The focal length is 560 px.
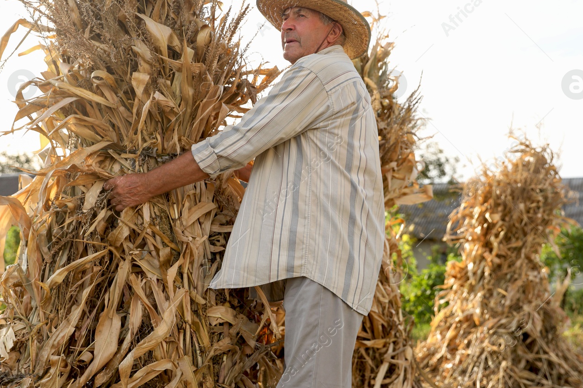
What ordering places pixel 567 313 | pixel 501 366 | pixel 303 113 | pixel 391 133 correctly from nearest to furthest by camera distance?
pixel 303 113 < pixel 391 133 < pixel 501 366 < pixel 567 313

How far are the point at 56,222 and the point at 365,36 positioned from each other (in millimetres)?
1493

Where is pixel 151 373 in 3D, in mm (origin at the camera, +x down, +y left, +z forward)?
(610, 474, 1922)

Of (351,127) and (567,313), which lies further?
(567,313)

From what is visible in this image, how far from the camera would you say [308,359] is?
1891 millimetres

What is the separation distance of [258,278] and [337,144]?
1.79ft

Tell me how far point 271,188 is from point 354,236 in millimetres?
337

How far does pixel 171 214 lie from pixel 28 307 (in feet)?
1.98

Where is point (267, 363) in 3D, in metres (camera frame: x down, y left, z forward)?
(0.68, 0.10, 2.28)

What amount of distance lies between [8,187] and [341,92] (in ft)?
87.8

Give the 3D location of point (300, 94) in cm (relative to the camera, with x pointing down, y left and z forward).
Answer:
(-34, -3, 191)

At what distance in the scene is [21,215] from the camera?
2026mm

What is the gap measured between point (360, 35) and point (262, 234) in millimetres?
1072

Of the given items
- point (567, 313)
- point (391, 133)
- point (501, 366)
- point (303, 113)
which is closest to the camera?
point (303, 113)

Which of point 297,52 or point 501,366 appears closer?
point 297,52

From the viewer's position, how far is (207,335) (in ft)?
6.80

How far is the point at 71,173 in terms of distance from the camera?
2062 millimetres

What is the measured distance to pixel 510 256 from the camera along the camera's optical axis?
4.94 metres

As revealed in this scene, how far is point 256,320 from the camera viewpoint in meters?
2.29

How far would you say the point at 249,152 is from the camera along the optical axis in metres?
1.88

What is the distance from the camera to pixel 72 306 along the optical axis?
1.99 meters

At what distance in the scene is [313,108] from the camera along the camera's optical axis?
1945mm

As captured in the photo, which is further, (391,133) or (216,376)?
(391,133)
